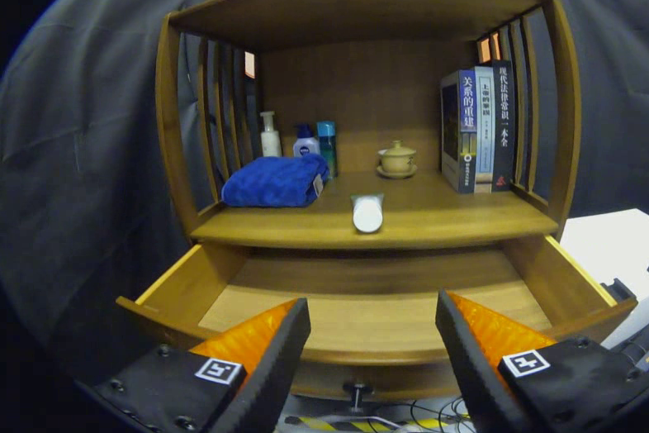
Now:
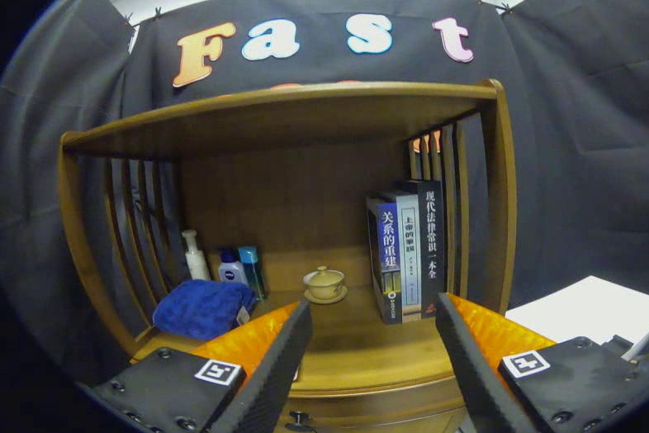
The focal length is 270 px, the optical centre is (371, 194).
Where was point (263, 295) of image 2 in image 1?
[334, 173]
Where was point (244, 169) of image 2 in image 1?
[323, 57]
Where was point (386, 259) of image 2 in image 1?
[465, 119]
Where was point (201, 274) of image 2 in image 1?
[275, 152]
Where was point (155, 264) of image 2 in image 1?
[233, 138]
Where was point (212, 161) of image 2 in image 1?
[290, 51]
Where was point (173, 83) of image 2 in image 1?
hidden
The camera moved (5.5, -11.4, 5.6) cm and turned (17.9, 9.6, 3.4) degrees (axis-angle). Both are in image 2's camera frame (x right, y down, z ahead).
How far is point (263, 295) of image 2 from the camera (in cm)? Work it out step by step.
Same point in image 1: (334, 173)
Lens distortion: too large to triangulate
Depth ≈ 52.4 cm
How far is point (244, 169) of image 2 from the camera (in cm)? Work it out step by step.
Same point in image 1: (323, 57)
Lens distortion: too large to triangulate
Depth ≈ 56.1 cm
